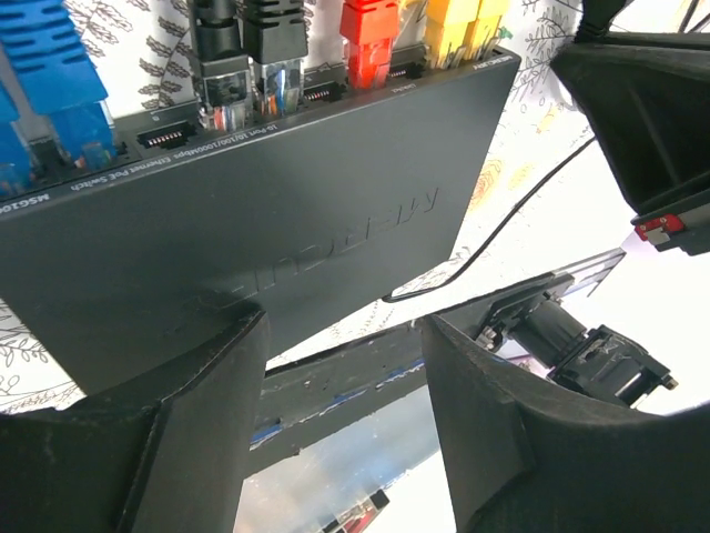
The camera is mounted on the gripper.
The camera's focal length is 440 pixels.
Q1. From where this photo was taken, how far away is the point at 181,303 (cm)? Roughly is fine. Leave out the unit.
A1. 12

Q2. From where this photo was taken, how far away is the point at 206,210 (cm)? Roughly is fine. Leave out the unit.
A2. 10

Q3. From where this photo was taken, how far away is the point at 245,229 (cm)? Roughly is fine. Leave out the unit.
A3. 12

Q4. From where this photo was taken, how far away is the point at 320,167 (cm)? Roughly is fine. Leave out the unit.
A4. 12

Q5. From where this photo was taken, how far away is the point at 595,213 (cm)? Roughly is fine. Leave out the unit.
A5. 43

Q6. From where this photo was taken, how far away is the point at 174,279 (cm)? Roughly is fine. Leave out the unit.
A6. 11

Q7. Can you measure the point at 245,229 to the point at 181,303 (cm)? Roughly is fine. Leave out the unit.
A7. 3

